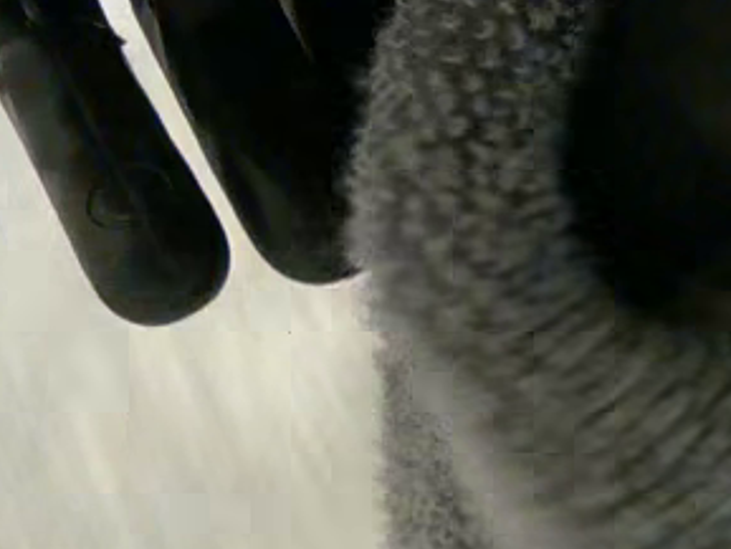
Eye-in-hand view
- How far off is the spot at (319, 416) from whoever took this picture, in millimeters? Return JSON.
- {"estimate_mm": 671}
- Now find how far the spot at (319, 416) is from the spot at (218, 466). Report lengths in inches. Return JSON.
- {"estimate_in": 3.2}
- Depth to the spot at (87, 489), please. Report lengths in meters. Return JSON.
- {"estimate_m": 0.581}
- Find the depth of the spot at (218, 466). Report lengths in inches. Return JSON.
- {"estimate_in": 24.5}
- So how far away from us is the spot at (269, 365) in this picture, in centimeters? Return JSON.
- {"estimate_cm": 67.3}
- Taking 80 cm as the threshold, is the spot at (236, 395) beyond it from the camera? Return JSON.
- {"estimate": false}
